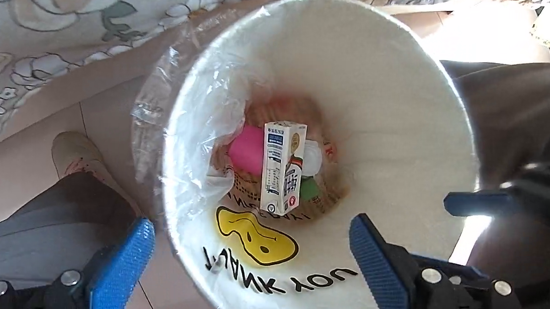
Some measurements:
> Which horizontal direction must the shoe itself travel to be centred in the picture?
Right
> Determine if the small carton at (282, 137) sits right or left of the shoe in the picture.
Right
